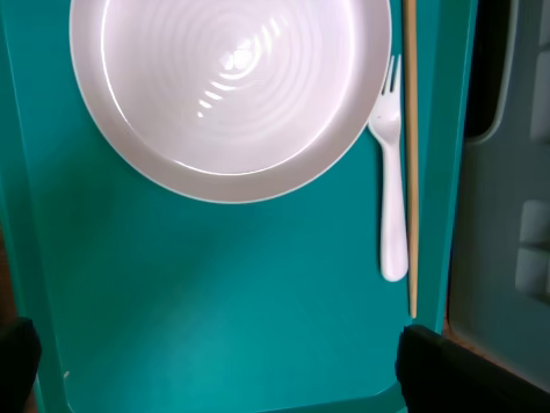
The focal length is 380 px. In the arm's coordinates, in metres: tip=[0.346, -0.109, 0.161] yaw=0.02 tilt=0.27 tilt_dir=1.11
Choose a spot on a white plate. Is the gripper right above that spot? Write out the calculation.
White plate: at (230, 80)
Spot straight below the gripper: (187, 202)
Offset right in the image ≈ 0.027 m
Offset up in the image ≈ 0.079 m
Image right, in the arm's axes = (cos(yaw), sin(yaw)) = (cos(0.02), sin(0.02)) = (1.000, 0.020)
Image up, in the arm's axes = (-sin(yaw), cos(yaw)) = (-0.020, 1.000)
Move = offset right · image right + offset up · image up = 0.027 · (1.000, 0.020) + 0.079 · (-0.020, 1.000) = (0.025, 0.080) m
Goal = tip + move = (0.346, -0.109) + (0.025, 0.080) = (0.371, -0.029) m
Length of the move = √(0.025² + 0.080²) = 0.084 m
Lined up (within 0.02 m)? 0.084 ≥ 0.02, so no
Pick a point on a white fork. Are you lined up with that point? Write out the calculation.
White fork: at (384, 122)
Spot straight below the gripper: (187, 202)
Offset right in the image ≈ 0.131 m
Offset up in the image ≈ 0.054 m
Image right, in the arm's axes = (cos(yaw), sin(yaw)) = (cos(0.02), sin(0.02)) = (1.000, 0.020)
Image up, in the arm's axes = (-sin(yaw), cos(yaw)) = (-0.020, 1.000)
Move = offset right · image right + offset up · image up = 0.131 · (1.000, 0.020) + 0.054 · (-0.020, 1.000) = (0.130, 0.057) m
Goal = tip + move = (0.346, -0.109) + (0.130, 0.057) = (0.476, -0.052) m
Length of the move = √(0.130² + 0.057²) = 0.142 m
Lined up (within 0.02 m)? 0.142 ≥ 0.02, so no
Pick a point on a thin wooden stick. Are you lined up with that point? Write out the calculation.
Thin wooden stick: at (415, 260)
Spot straight below the gripper: (187, 202)
Offset right in the image ≈ 0.171 m
Offset up in the image ≈ -0.046 m
Image right, in the arm's axes = (cos(yaw), sin(yaw)) = (cos(0.02), sin(0.02)) = (1.000, 0.020)
Image up, in the arm's axes = (-sin(yaw), cos(yaw)) = (-0.020, 1.000)
Move = offset right · image right + offset up · image up = 0.171 · (1.000, 0.020) + (-0.046) · (-0.020, 1.000) = (0.172, -0.043) m
Goal = tip + move = (0.346, -0.109) + (0.172, -0.043) = (0.518, -0.152) m
Length of the move = √(0.172² + (-0.043)²) = 0.177 m
Lined up (within 0.02 m)? 0.177 ≥ 0.02, so no
